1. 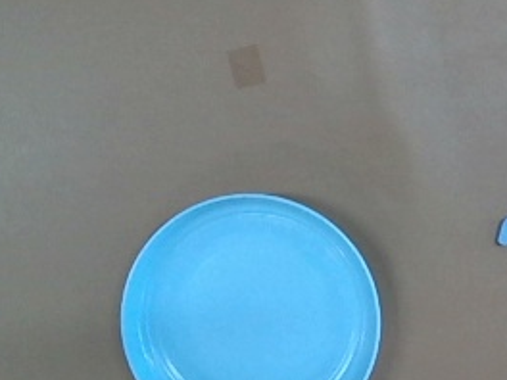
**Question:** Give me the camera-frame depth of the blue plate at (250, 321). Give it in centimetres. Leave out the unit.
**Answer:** 58.8

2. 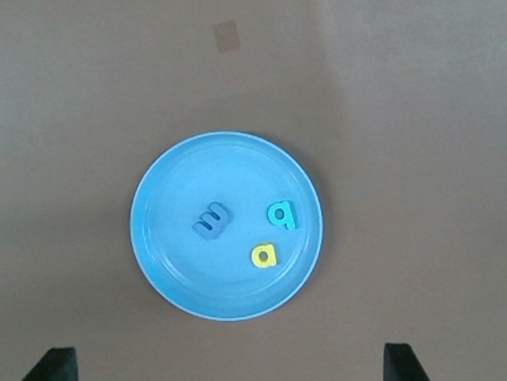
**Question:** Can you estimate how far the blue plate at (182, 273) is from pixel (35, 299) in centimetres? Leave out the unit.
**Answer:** 17.1

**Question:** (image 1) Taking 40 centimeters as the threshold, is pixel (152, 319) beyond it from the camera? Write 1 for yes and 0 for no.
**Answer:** 1

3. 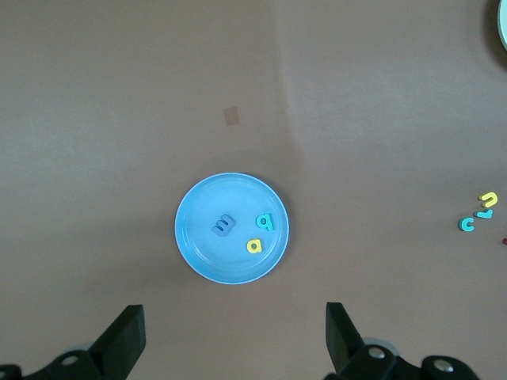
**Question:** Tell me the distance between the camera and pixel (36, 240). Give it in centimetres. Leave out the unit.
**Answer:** 57.0

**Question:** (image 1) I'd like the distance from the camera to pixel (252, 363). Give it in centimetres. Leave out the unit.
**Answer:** 58.8

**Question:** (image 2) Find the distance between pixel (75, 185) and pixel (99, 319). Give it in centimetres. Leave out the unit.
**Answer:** 15.1

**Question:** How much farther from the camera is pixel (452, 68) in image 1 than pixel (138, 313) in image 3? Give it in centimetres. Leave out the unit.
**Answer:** 41.6

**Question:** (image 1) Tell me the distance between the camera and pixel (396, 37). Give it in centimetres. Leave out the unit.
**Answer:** 56.6

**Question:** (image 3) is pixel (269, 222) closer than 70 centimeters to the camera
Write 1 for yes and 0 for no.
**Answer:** 1

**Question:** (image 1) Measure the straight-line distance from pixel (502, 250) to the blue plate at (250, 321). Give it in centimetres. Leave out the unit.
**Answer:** 20.5

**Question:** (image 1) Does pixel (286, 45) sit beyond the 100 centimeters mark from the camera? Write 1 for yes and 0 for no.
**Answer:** 0

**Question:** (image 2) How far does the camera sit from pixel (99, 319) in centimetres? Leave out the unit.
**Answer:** 58.4

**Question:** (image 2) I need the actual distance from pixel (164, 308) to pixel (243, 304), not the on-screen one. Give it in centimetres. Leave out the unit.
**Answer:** 9.0

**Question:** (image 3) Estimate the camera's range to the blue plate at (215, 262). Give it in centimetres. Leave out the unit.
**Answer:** 55.6

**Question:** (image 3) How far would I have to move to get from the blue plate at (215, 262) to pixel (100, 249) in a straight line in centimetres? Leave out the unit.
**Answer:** 21.6

